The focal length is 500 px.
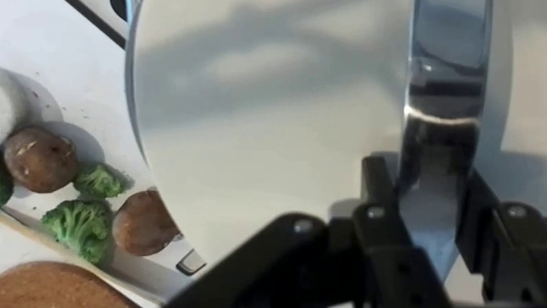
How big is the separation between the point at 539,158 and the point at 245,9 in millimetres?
104

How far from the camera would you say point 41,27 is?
1.280 ft

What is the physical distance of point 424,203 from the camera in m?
0.147

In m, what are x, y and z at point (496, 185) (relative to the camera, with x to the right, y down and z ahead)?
(0.074, 0.011, 0.163)

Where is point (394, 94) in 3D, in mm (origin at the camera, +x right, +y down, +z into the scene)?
(37, -18, 151)

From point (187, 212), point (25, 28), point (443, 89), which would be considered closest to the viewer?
point (443, 89)

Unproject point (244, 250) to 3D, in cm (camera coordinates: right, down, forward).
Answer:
(-0.6, 2.1, 11.3)

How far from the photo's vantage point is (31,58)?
1.323 ft

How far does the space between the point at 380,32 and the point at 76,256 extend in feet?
1.374

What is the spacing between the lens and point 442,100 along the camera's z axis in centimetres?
13.5

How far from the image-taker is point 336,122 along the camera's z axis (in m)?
0.160

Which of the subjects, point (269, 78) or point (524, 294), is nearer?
point (524, 294)

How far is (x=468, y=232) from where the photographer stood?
5.45 inches

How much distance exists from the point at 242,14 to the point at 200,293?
0.083 metres

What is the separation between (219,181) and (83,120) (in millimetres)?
281

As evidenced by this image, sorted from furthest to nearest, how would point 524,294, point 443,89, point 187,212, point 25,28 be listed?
point 25,28 → point 187,212 → point 443,89 → point 524,294

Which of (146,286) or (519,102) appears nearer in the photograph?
(519,102)

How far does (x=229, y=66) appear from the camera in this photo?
156 mm

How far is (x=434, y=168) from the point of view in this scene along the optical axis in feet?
0.465

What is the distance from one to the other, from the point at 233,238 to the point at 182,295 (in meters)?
0.089

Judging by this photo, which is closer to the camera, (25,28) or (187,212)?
(187,212)

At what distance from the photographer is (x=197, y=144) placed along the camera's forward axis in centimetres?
17.1

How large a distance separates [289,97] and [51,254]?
42.9 cm
